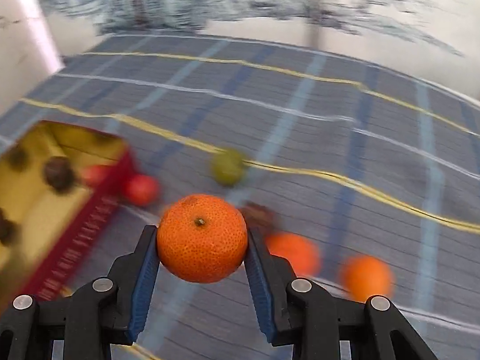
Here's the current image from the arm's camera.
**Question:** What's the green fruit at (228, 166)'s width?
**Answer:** 3.7 centimetres

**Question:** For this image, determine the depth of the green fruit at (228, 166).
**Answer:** 26.0 centimetres

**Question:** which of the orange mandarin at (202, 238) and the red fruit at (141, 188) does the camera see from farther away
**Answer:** The red fruit

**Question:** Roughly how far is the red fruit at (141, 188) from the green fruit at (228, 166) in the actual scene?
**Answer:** 8.8 centimetres

